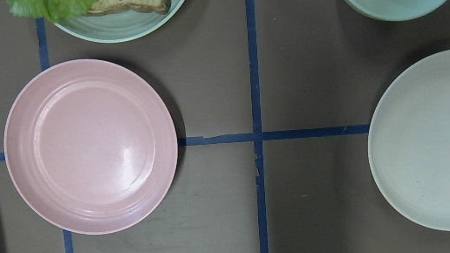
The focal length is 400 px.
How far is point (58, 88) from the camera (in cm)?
46.6
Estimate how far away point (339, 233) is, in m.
0.490
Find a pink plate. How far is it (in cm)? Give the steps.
Location: (91, 139)
Endpoints: (90, 59), (90, 234)
Span in pixels = 234 - 59 = 175 px
Real span ≈ 20.2 cm
Depth = focal length × real span / span in pixels = 400 × 20.2 / 175 = 46.2 cm
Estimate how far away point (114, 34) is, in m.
0.452
